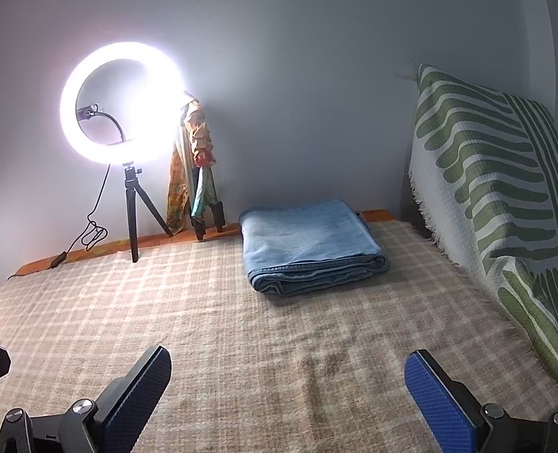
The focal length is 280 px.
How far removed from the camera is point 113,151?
0.51m

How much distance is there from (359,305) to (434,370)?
12.92 inches

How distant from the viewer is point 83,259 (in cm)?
58.7

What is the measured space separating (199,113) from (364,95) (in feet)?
1.22

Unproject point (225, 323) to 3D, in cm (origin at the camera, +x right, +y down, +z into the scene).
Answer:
(-7.6, 13.6, 38.2)

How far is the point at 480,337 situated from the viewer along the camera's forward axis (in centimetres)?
29.2

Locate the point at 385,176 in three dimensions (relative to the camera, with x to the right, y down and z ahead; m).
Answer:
(0.272, -0.134, 0.692)

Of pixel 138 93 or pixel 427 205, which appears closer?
pixel 138 93

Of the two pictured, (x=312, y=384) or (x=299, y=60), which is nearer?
(x=312, y=384)

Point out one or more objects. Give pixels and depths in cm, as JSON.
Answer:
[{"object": "checked blanket", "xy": [265, 342], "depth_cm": 34.2}, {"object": "green-striped throw", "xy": [512, 221], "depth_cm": 39.0}]

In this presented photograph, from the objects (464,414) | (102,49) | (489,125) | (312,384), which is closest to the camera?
(464,414)

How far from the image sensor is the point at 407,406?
22.9cm

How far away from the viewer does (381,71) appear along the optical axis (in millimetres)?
579

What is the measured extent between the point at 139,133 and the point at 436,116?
0.64 meters

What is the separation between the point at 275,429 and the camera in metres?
0.23

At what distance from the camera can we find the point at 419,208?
60.6 centimetres

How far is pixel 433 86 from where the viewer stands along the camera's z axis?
52.9 cm

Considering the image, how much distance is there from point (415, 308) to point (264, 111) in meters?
0.50
